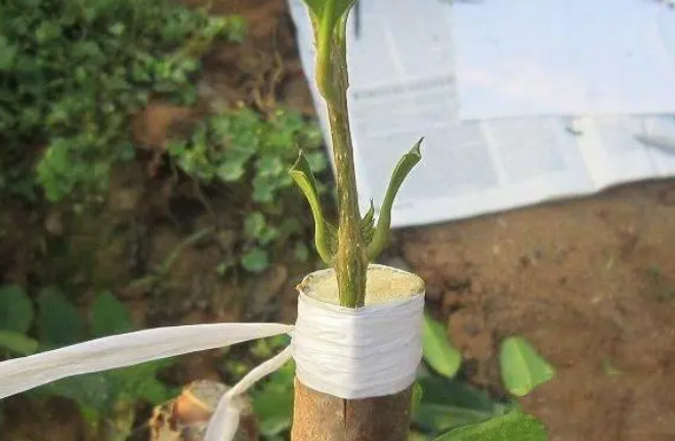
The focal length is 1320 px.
the white grafting tape near [357, 347] camera depth:
0.36 m
the small plant leaf near [389, 199] z distance from camera:
0.36 m
the plant stem near [346, 186] distance from viewpoint:
0.36 m
